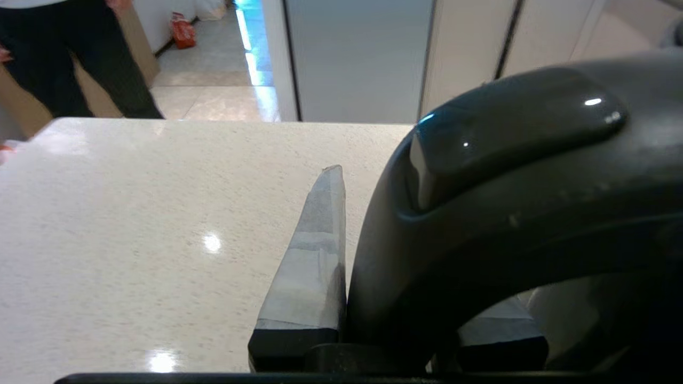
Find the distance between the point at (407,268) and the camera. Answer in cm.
6.2 centimetres.
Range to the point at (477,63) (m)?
1.771 metres.
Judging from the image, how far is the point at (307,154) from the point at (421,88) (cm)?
152.5 centimetres.
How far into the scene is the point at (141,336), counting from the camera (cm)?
31.0 centimetres.
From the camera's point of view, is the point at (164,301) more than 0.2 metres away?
Yep.
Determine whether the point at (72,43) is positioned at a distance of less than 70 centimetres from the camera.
Nope.
